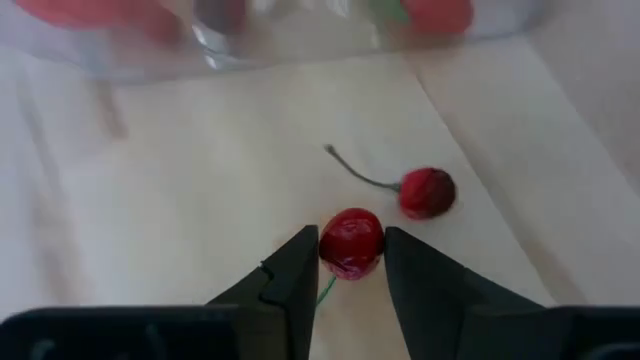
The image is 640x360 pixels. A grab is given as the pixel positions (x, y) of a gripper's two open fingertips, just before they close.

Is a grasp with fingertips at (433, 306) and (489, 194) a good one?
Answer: No

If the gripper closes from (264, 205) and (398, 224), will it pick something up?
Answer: No

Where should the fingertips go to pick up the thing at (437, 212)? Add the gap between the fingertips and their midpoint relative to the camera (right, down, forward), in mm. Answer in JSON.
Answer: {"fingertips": [[371, 191], [478, 197]], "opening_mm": 41, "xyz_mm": [40, 4, 128]}

